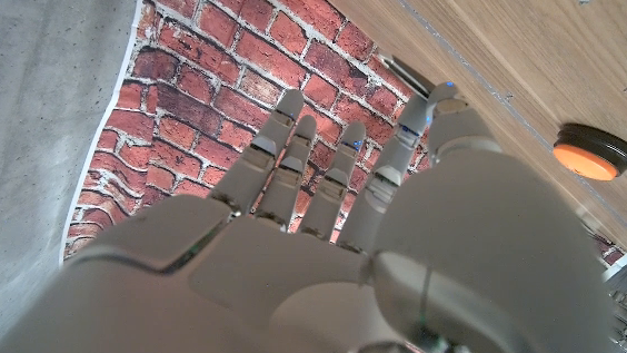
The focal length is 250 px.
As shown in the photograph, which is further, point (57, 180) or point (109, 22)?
point (57, 180)

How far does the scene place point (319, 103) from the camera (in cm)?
67.1

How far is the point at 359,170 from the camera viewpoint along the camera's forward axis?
691 mm

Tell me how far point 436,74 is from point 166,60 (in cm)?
60.6

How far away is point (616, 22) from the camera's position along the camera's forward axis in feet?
0.552

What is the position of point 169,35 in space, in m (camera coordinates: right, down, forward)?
(-0.322, -0.294, 0.577)

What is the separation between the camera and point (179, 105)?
64.2 centimetres

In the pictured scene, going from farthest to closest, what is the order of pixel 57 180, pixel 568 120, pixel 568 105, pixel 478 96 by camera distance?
pixel 57 180 > pixel 478 96 > pixel 568 120 > pixel 568 105

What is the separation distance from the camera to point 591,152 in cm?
29.3

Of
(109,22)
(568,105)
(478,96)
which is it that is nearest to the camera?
(568,105)

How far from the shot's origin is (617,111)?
243 mm

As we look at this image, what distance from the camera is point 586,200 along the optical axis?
0.563m

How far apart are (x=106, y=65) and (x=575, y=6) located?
2.590 feet

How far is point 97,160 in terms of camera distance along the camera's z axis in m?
0.602

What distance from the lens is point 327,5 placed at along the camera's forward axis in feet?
1.871

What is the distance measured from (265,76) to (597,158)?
0.619 m

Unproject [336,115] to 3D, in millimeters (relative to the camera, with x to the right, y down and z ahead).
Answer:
(66, -158, 689)

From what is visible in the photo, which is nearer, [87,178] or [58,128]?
[58,128]

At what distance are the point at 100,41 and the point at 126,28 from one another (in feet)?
0.251

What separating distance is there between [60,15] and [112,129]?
0.198 metres

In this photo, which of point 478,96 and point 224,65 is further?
point 224,65

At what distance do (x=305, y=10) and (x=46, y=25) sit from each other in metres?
0.450

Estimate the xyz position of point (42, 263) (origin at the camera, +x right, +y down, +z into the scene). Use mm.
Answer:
(-758, 226, 738)
